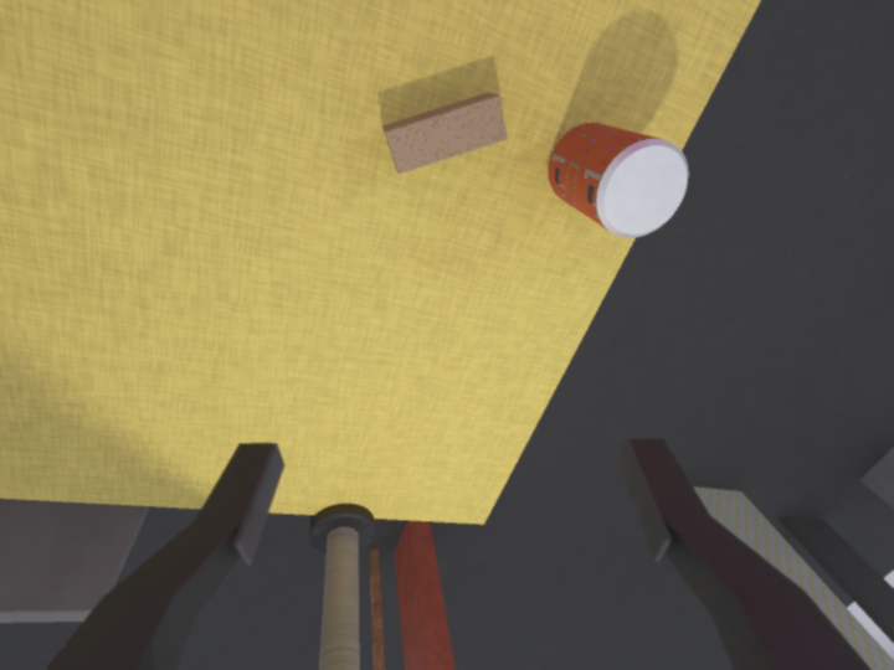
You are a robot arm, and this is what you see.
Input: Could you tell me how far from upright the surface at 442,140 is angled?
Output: about 90 degrees
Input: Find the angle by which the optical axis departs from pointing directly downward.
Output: about 33 degrees
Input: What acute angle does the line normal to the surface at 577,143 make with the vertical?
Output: about 90 degrees
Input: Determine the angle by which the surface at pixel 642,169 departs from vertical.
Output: about 90 degrees
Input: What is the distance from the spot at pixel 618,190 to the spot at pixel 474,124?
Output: about 13 centimetres
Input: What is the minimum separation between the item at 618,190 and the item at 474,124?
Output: about 6 centimetres
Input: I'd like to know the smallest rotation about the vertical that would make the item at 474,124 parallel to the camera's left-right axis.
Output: about 15 degrees
